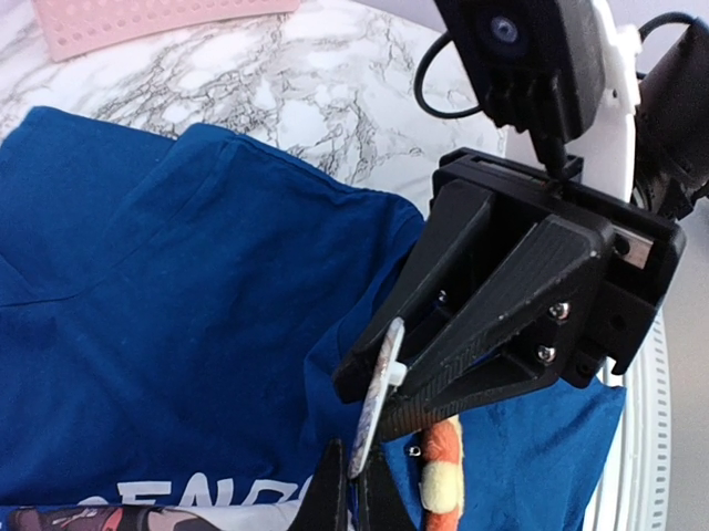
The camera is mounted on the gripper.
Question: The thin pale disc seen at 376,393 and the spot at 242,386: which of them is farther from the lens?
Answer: the spot at 242,386

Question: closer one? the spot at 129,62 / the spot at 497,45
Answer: the spot at 497,45

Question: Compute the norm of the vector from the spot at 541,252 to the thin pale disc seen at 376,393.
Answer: 2.2 in

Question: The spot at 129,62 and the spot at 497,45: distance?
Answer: 13.0 in

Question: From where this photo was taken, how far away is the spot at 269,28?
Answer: 13.2 in

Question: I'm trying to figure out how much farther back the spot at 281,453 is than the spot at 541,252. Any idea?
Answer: 3.0 in

